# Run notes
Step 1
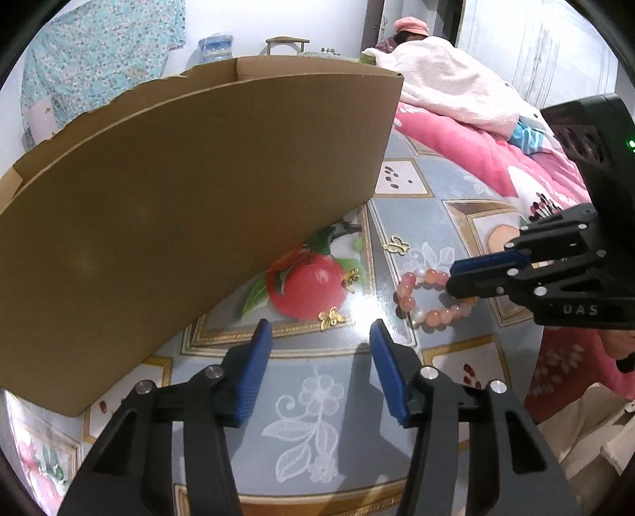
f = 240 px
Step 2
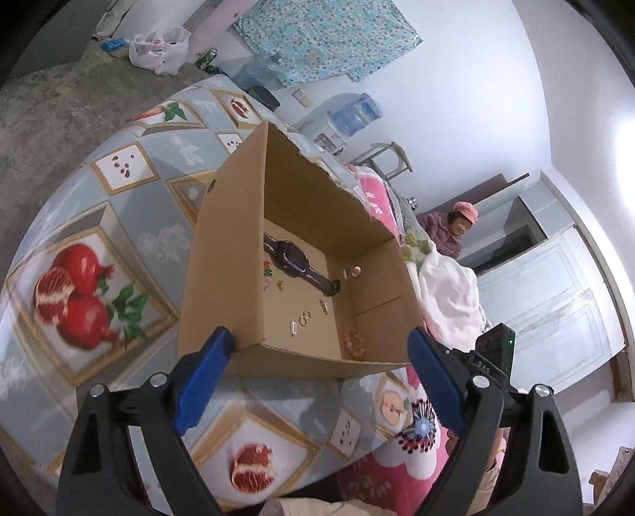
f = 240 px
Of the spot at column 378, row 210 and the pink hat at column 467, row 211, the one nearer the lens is the spot at column 378, row 210.
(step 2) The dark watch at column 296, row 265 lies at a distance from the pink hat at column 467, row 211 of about 1678mm.
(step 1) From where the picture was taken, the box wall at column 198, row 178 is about 73mm away.
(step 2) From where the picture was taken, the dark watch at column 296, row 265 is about 315mm away.
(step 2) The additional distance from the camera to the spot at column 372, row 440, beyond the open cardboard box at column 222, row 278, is 154mm.
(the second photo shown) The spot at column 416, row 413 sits 421mm from the camera.
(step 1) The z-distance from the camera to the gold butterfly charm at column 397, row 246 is 173mm.
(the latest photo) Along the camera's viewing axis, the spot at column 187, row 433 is 137mm out.
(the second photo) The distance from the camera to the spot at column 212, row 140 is 304mm.
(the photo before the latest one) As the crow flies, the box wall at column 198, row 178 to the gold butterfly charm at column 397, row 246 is 142mm.
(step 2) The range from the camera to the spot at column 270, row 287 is 281mm.
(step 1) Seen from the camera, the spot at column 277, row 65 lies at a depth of 179mm.
